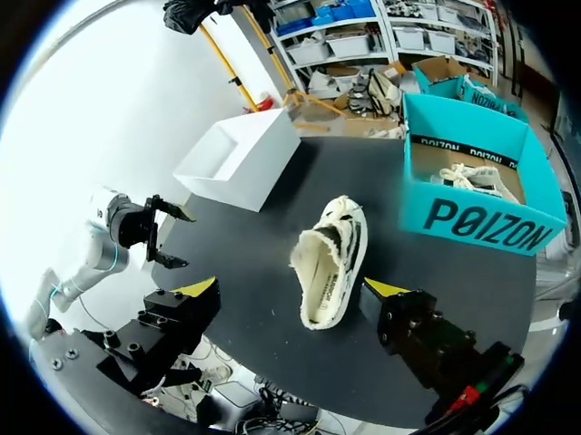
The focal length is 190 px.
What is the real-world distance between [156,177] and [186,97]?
722mm

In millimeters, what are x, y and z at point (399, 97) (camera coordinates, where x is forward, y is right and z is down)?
(1281, 970, -1064)

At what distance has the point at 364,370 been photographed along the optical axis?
0.237 metres

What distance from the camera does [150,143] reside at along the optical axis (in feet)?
3.675

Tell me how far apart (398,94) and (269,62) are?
1.402 m

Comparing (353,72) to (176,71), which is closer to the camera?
(176,71)

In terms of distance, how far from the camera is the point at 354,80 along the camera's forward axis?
1635 millimetres

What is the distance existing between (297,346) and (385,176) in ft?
1.400

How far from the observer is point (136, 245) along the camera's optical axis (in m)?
1.074

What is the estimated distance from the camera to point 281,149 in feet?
1.792

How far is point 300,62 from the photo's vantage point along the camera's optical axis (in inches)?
67.17

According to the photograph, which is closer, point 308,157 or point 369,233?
point 369,233

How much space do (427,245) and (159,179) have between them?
1690 mm

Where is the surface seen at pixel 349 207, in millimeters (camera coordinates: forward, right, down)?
(354, 108, -14)

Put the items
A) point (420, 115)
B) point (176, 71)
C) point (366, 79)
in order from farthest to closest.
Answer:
1. point (366, 79)
2. point (176, 71)
3. point (420, 115)

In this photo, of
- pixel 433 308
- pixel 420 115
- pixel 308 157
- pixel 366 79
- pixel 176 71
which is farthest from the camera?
pixel 366 79

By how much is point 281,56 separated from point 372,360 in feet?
8.423

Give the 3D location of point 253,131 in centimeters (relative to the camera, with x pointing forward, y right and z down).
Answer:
(66.7, -14.5, -31.6)

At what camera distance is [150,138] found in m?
1.105

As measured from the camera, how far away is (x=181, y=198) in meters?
1.479

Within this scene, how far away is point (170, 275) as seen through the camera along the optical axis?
1.804 ft

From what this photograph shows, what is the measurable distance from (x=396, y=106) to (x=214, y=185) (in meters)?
1.677
